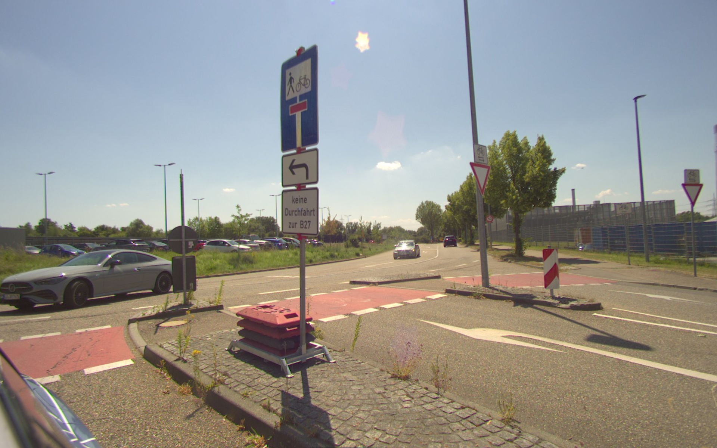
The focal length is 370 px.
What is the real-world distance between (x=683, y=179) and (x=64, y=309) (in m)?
18.0

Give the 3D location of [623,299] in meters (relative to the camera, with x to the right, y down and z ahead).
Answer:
(5.43, 1.49, 7.46)

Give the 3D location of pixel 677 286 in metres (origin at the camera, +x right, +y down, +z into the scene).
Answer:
(8.89, 1.70, 10.21)

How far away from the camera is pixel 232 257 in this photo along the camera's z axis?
25.1m

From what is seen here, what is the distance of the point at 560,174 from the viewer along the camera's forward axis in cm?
2100

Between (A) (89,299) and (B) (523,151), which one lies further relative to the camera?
(B) (523,151)

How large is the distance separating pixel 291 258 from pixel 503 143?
16652mm

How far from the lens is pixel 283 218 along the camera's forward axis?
376cm

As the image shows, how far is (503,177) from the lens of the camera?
21.8 metres

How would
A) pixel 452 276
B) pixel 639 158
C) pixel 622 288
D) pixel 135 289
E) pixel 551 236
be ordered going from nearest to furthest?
pixel 622 288 < pixel 135 289 < pixel 452 276 < pixel 639 158 < pixel 551 236

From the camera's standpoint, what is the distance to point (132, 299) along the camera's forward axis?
33.8 feet

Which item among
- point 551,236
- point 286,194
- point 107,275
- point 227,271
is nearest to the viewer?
point 286,194

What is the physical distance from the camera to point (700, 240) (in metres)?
32.0

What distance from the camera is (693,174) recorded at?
1198 centimetres

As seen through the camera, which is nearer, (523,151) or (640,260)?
(640,260)

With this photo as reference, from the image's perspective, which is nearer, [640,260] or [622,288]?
[622,288]

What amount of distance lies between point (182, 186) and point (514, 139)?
19698 millimetres

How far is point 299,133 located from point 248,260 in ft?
74.5

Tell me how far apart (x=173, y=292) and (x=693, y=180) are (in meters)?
17.3

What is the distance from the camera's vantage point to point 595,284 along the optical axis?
34.1 feet

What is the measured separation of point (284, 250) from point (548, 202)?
22676mm

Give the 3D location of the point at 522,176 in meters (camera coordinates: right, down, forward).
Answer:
(9.96, -2.64, 21.83)

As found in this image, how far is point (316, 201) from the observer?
3335 millimetres
